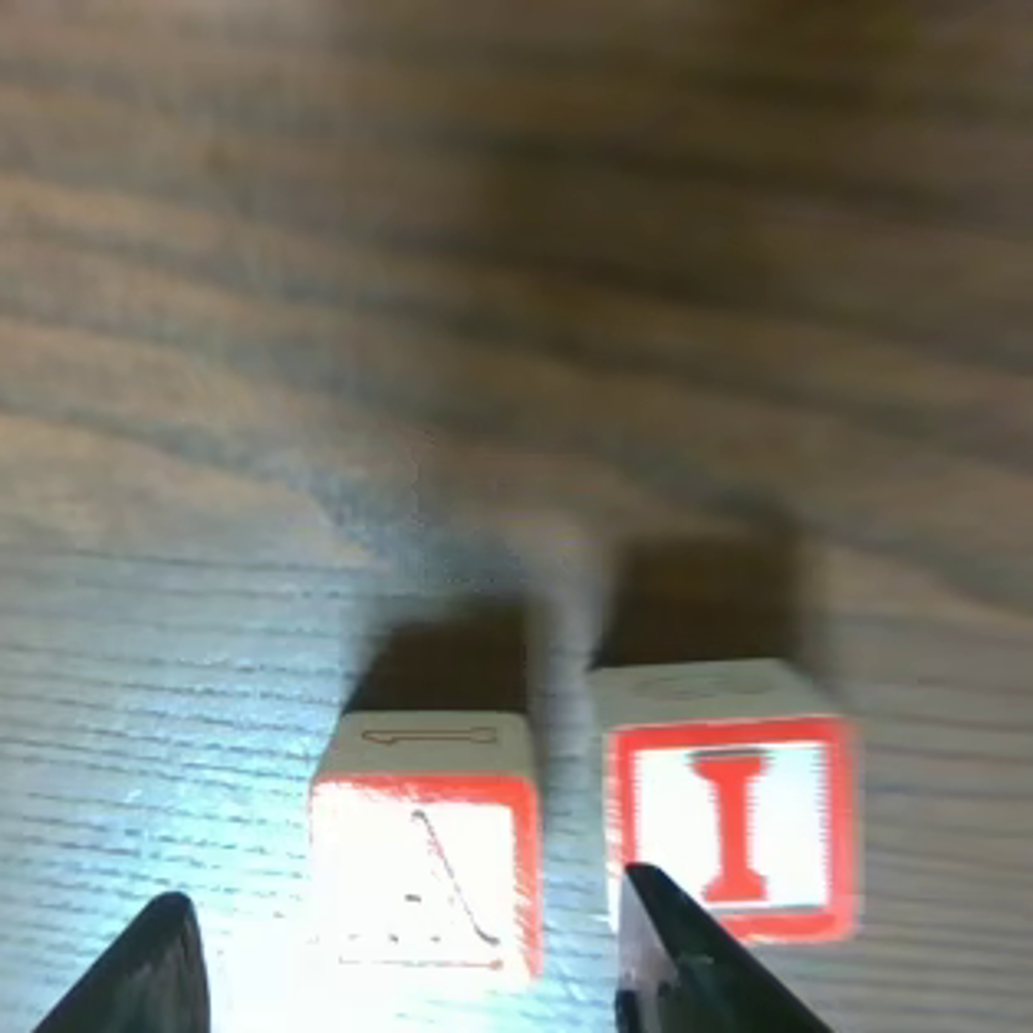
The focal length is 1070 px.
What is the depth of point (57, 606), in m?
0.170
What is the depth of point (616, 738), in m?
0.135
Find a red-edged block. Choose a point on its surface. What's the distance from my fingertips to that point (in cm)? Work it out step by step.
Where the fingertips would meet: pixel (378, 980), depth ≈ 9.5 cm
Red-edged block: pixel (731, 761), depth ≈ 13.3 cm
Forward = object depth - fingertip depth = 13.3 - 9.5 = 3.8 cm
Right of the fingertips ≈ 4.4 cm
Down from the fingertips ≈ -1.3 cm
Total distance = √(forward² + right² + down²) = √(3.8² + 4.4² + (-1.3)²) = 6.0 cm
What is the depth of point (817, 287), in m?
0.153
